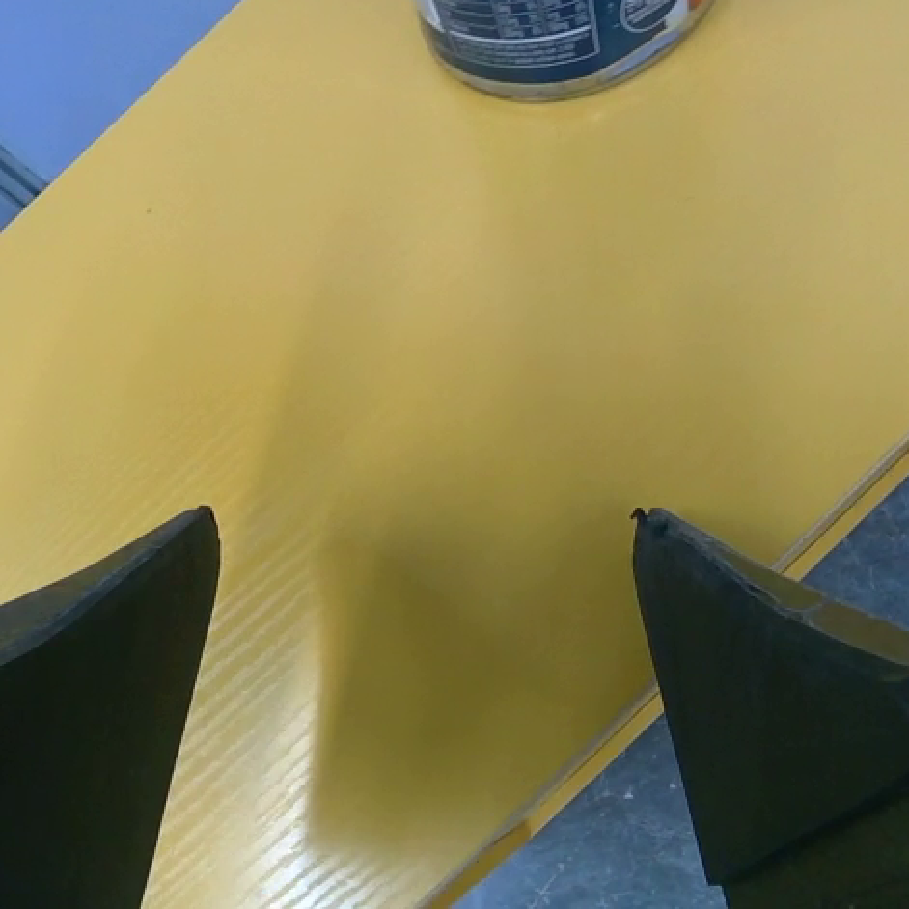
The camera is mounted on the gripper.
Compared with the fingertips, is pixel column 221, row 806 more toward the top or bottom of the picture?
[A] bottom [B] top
[A] bottom

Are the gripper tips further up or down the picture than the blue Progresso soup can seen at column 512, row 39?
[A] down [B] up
[A] down

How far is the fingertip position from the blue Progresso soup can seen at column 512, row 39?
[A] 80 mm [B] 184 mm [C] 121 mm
[C] 121 mm

